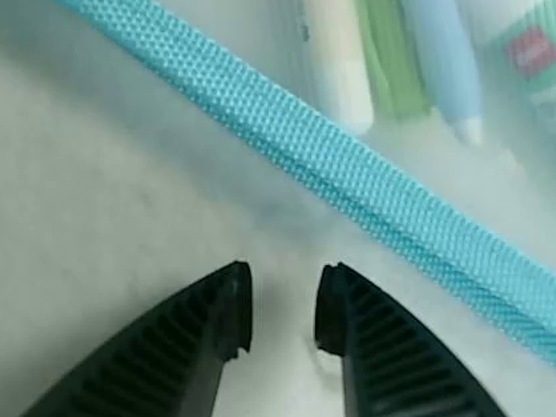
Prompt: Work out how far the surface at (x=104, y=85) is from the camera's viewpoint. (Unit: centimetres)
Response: 14.7

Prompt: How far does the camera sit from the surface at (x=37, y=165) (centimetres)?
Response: 14.5

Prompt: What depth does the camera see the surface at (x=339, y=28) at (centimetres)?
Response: 14.4

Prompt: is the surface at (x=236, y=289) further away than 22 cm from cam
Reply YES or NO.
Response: NO

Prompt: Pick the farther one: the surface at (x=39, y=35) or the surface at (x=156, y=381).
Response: surface at (x=39, y=35)

